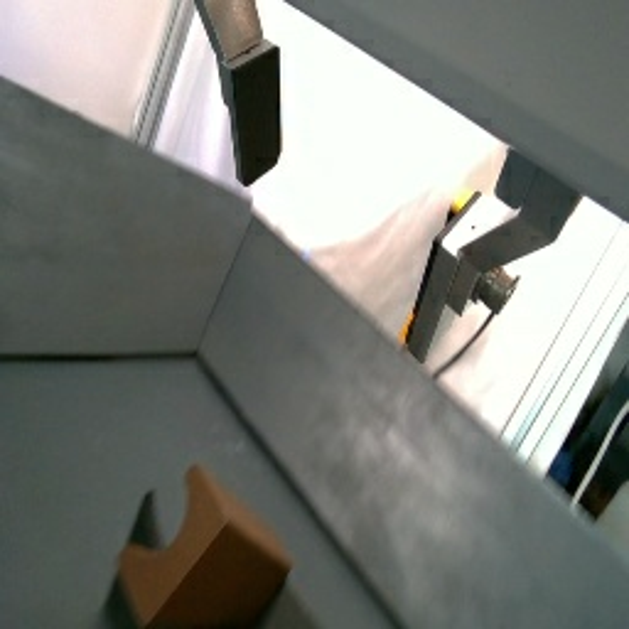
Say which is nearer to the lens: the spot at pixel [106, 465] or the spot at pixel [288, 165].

The spot at pixel [106, 465] is closer.

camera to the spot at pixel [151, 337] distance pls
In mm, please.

The spot at pixel [151, 337] sits about 477 mm away.

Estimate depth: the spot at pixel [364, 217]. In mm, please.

Roughly 640 mm from the viewpoint.

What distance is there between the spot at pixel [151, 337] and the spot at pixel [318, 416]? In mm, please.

Roughly 220 mm in a straight line.

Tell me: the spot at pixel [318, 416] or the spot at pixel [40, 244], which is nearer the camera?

The spot at pixel [40, 244] is closer to the camera.

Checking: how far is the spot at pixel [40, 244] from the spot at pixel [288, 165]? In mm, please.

It comes to 446 mm.

